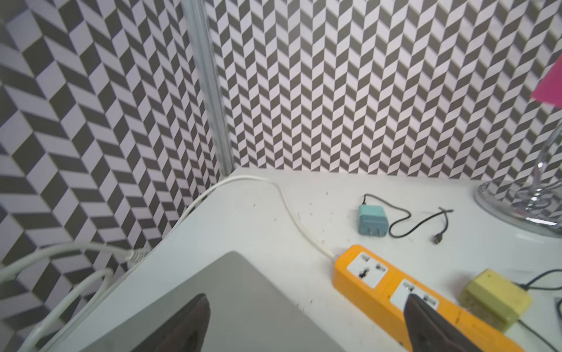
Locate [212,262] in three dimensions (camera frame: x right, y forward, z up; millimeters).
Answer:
(-111, 269, -99)

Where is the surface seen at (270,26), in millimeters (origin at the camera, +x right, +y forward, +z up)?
(-49, 409, 309)

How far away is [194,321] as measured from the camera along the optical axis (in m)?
0.08

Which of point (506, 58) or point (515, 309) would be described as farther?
point (506, 58)

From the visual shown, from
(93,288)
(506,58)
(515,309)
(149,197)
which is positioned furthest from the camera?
(506,58)

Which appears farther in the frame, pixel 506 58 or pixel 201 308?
pixel 506 58

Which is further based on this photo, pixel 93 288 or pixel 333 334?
pixel 93 288

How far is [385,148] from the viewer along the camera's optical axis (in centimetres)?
48.3

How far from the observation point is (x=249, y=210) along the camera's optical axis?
1.200 ft

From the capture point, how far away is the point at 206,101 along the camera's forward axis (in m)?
0.47

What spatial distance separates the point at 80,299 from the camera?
0.24m

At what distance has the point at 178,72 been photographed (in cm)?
38.1

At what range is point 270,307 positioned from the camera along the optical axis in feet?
0.70

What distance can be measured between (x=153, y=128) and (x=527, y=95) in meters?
0.72

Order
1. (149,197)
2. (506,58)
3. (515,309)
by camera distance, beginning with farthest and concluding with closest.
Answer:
1. (506,58)
2. (149,197)
3. (515,309)

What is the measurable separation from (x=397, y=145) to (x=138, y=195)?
53.7 centimetres

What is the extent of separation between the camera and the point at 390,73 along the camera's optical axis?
1.364 feet

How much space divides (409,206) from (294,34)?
0.40 metres

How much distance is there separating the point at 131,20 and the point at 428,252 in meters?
0.52

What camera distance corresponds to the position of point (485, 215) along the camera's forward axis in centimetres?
34.3

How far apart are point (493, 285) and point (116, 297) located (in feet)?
1.40

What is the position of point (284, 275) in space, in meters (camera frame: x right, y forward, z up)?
(-0.012, 0.250, -0.106)

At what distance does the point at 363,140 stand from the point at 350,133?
0.04 m
